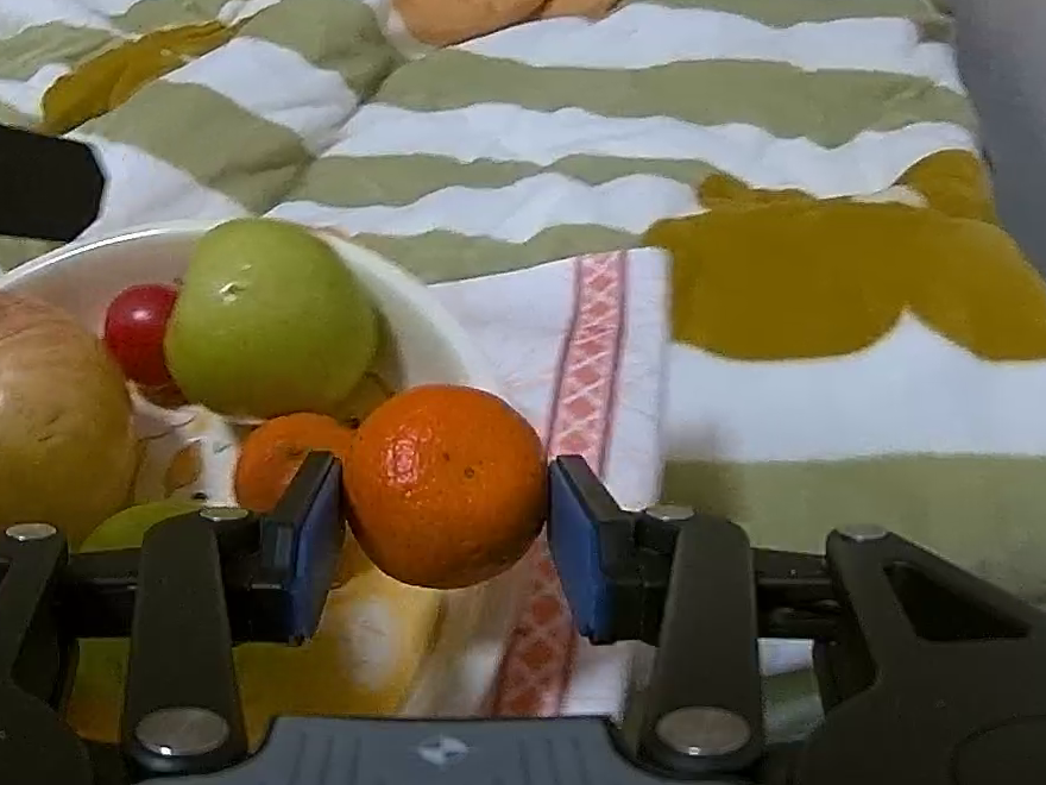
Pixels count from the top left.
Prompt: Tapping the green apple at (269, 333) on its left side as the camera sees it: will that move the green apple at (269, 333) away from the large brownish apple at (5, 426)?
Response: Yes

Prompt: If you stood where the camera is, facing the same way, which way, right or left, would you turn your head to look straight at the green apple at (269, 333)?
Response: Left

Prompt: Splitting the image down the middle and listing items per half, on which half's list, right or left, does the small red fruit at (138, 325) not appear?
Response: Right

